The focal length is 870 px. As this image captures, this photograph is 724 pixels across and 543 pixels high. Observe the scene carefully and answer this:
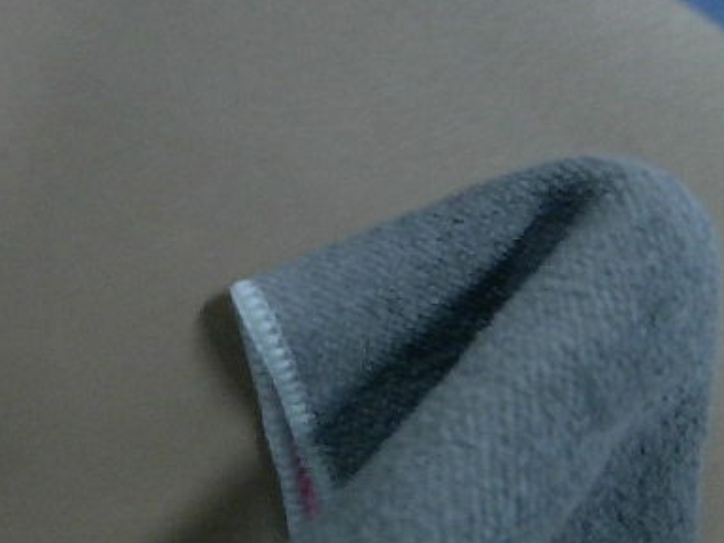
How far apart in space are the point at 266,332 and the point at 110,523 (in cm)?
5.3

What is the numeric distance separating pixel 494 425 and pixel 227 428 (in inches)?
2.56

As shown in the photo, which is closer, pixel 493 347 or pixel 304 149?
pixel 493 347

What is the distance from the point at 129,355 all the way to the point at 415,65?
0.08 m

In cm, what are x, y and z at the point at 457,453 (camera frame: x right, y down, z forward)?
(1.5, 2.8, 13.6)

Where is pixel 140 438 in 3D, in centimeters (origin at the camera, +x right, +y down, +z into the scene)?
(-4.6, 3.5, 18.1)

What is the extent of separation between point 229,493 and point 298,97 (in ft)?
0.28

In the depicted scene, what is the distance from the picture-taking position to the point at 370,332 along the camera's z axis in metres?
0.18

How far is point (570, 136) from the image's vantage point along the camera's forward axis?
7.31 inches

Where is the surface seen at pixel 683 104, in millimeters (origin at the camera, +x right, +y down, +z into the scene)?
(69, -36, 188)

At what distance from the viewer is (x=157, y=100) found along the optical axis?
0.17 metres

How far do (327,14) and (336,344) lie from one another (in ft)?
0.22

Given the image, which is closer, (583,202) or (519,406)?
(519,406)

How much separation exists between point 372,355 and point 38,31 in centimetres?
9.3

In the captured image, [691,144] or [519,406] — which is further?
[691,144]

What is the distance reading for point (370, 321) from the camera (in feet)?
0.58

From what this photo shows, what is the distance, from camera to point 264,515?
185 mm

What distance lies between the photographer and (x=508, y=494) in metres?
0.14

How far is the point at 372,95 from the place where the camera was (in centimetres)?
17.9

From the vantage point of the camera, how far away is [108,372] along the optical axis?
178 mm

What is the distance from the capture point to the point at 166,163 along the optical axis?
0.18 metres
